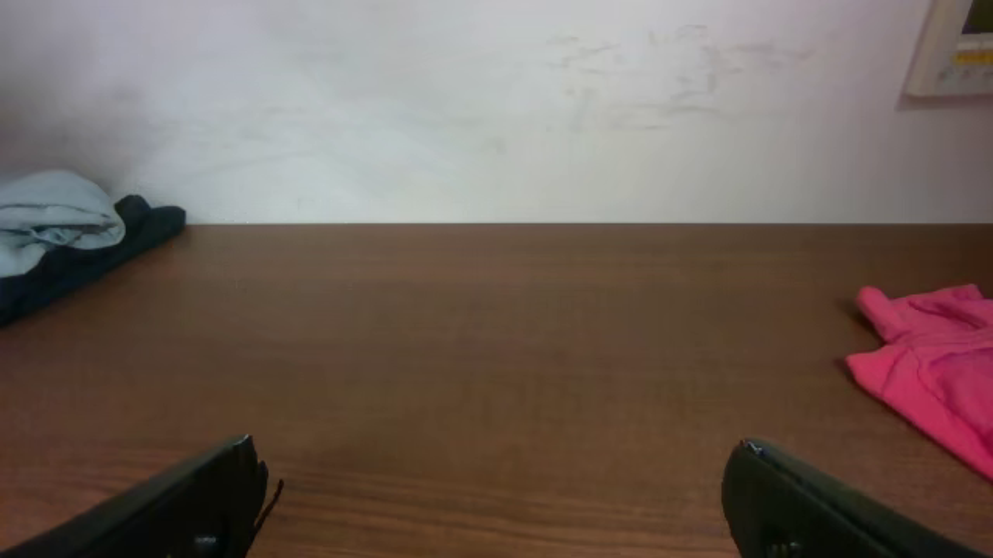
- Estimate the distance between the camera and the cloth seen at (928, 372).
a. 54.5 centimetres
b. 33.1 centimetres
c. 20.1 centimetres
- b
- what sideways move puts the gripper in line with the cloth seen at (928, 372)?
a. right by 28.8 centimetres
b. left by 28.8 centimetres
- a
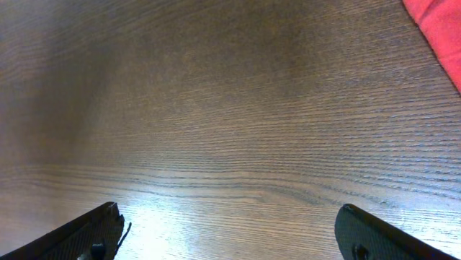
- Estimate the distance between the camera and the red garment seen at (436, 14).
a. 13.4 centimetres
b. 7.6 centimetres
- a
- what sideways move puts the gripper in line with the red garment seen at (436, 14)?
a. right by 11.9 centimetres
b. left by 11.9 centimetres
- a
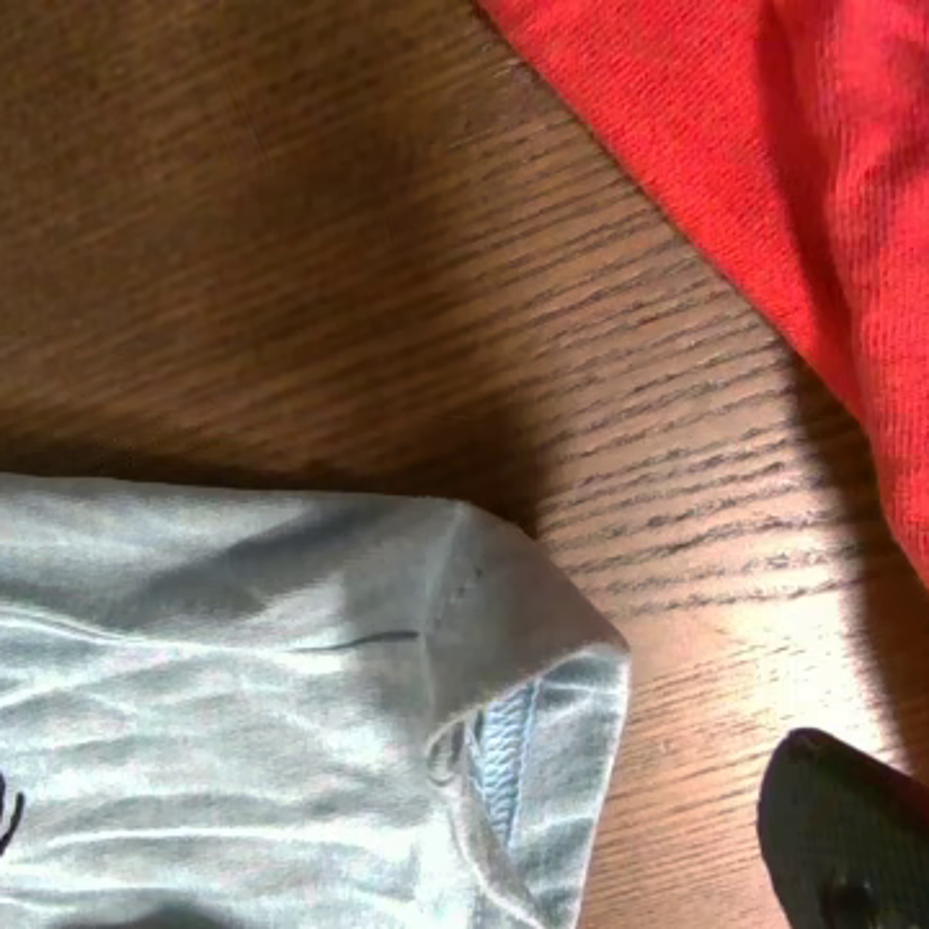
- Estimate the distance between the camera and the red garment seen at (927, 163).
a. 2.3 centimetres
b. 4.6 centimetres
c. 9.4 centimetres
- c
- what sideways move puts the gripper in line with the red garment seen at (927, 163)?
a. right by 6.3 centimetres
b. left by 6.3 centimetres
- a
